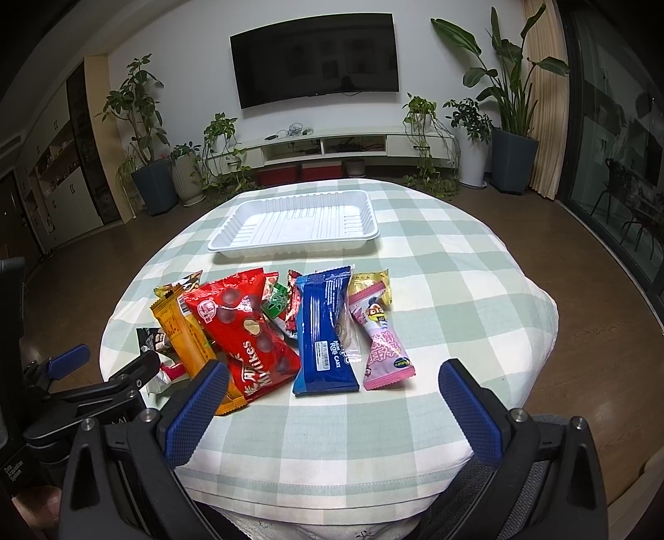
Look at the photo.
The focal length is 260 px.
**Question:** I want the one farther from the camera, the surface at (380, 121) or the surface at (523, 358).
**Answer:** the surface at (380, 121)

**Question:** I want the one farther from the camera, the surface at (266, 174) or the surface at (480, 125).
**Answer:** the surface at (266, 174)

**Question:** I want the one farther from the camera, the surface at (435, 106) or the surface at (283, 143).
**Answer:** the surface at (283, 143)

